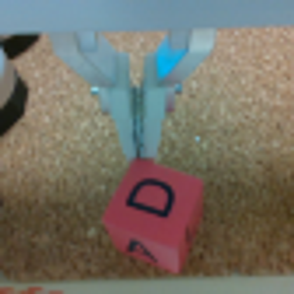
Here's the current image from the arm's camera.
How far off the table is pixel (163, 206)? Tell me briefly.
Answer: Measured up from the table, pixel (163, 206) is at 1.4 inches.
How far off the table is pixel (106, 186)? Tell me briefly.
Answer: Relative to the table, the height of pixel (106, 186) is 0.0 inches.
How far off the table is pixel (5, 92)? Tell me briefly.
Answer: Measured up from the table, pixel (5, 92) is at 0.9 inches.
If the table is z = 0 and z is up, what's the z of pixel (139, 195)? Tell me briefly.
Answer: Pixel (139, 195) is 1.4 inches above the table.
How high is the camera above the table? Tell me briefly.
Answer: The lens's height over the table is 7.1 inches.
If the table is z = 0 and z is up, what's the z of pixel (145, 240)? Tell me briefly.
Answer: Pixel (145, 240) is 1.3 inches above the table.
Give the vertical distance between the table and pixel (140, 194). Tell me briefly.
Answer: Pixel (140, 194) is 1.4 inches above the table.
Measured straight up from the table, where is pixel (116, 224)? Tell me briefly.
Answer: Measured up from the table, pixel (116, 224) is at 1.3 inches.
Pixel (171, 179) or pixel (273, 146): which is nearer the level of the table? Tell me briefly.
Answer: The one that's lower is pixel (273, 146).
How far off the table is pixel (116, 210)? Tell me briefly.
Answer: Pixel (116, 210) is 1.3 inches above the table.
